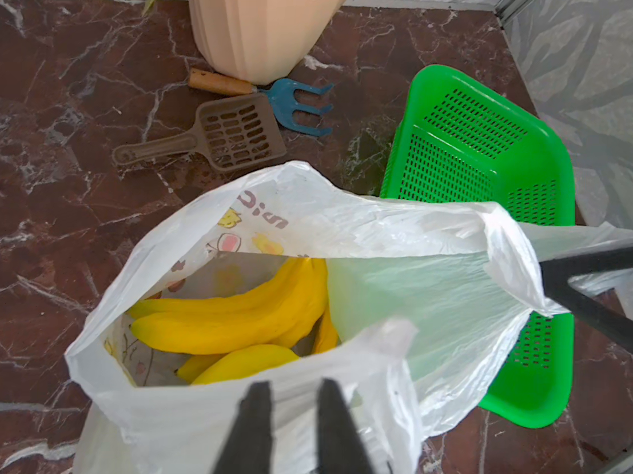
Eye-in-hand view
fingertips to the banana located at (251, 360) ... 25.9 centimeters.
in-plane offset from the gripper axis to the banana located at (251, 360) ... 3.6 centimeters to the left; 19.1 centimeters down.
